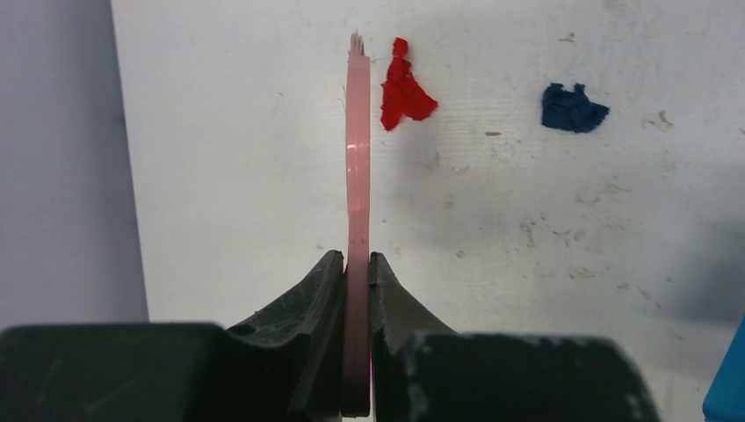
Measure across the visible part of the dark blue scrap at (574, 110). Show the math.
True size ≈ 3.8 cm
Edges: (574, 132), (576, 83)
Size in pixels = √((576 − 574)² + (132 − 83)²) = 49 px
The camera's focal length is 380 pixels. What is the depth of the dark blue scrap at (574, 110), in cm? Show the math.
Distance from the camera = focal length × true size ÷ size in pixels = 380 × 3.8 ÷ 49 = 29.5 cm
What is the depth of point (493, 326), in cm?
35.0
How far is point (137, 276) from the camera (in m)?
0.48
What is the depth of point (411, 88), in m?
0.33
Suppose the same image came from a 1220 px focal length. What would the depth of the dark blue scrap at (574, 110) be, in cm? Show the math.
Distance from the camera = focal length × true size ÷ size in pixels = 1220 × 3.8 ÷ 49 = 94.6 cm
